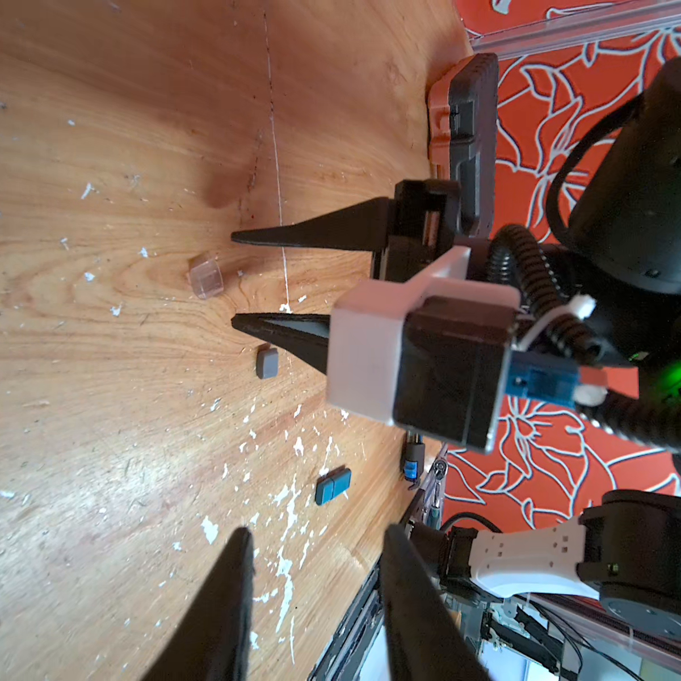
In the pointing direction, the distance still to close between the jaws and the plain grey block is 14.7 cm.
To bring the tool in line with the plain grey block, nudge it left.
